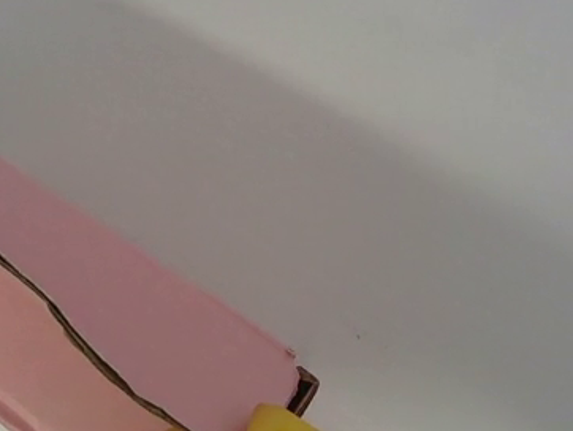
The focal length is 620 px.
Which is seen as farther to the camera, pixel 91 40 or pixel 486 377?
pixel 91 40

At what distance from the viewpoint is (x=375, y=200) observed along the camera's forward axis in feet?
0.744

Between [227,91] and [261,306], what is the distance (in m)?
0.085

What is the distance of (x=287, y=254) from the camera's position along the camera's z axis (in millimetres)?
222

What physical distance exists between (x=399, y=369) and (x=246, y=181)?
0.085m

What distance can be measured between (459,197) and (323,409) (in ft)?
0.289

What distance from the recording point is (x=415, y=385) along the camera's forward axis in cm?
20.9

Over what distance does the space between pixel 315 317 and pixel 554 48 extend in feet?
0.445

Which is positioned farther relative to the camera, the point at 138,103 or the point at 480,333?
the point at 138,103

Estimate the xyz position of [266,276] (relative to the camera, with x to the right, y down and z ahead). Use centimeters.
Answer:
(-0.7, 2.2, 22.0)

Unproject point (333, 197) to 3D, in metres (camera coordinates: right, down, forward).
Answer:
(0.016, -0.007, 0.228)

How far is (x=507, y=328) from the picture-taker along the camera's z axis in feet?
0.699

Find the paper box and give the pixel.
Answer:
[32, 266]

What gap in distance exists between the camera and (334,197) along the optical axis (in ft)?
0.747

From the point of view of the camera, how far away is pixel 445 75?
0.240 m

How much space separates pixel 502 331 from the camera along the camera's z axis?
21.3 centimetres

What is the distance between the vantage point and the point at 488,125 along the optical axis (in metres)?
0.234
